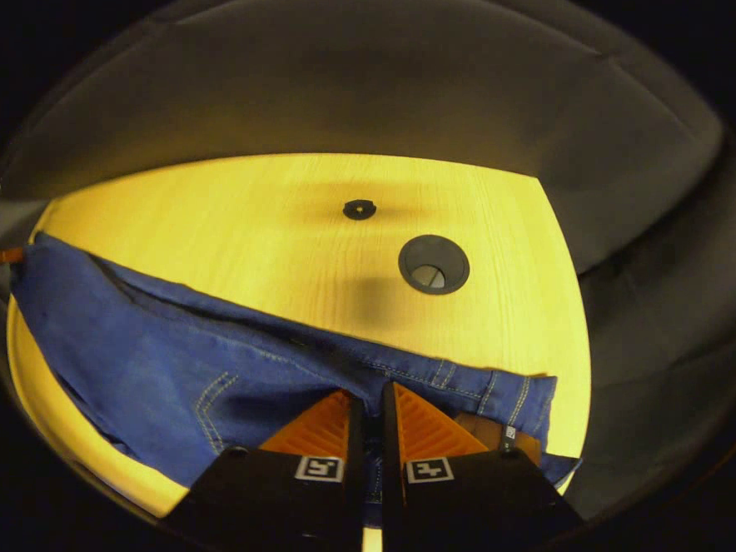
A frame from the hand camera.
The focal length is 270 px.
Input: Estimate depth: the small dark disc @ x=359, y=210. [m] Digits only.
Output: 0.244
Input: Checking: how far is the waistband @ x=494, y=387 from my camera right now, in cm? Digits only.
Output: 14.8
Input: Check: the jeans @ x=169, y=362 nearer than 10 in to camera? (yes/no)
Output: yes
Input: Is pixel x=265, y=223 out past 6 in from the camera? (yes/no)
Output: yes
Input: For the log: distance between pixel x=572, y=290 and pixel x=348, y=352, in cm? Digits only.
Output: 22.8
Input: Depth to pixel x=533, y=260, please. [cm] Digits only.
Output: 22.8
